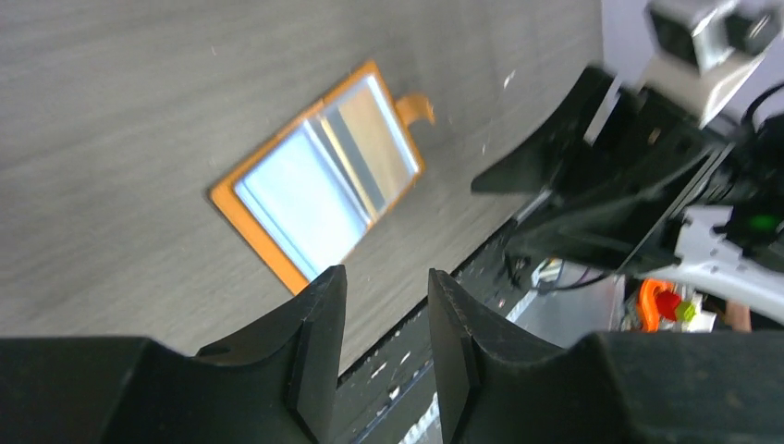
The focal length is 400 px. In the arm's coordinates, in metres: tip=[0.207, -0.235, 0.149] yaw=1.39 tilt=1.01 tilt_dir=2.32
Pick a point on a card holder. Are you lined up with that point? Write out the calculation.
Card holder: pixel (318, 185)
Where the gripper would land if lowered straight down: (231, 232)
Gap right in the picture ≈ 0.057 m
Gap up in the picture ≈ 0.028 m
Picture right, in the arm's axes = (cos(yaw), sin(yaw)) = (cos(1.39), sin(1.39)) = (0.180, 0.984)
Picture up, in the arm's axes = (-sin(yaw), cos(yaw)) = (-0.984, 0.180)
Move = gap right * picture right + gap up * picture up = 0.057 * (0.180, 0.984) + 0.028 * (-0.984, 0.180) = (-0.017, 0.061) m
Goal = tip + move = (0.207, -0.235) + (-0.017, 0.061) = (0.190, -0.174) m
Length of the move = sqrt((-0.017)^2 + 0.061^2) = 0.063 m
Lined up (within 0.02 m)? 0.063 >= 0.02, so no
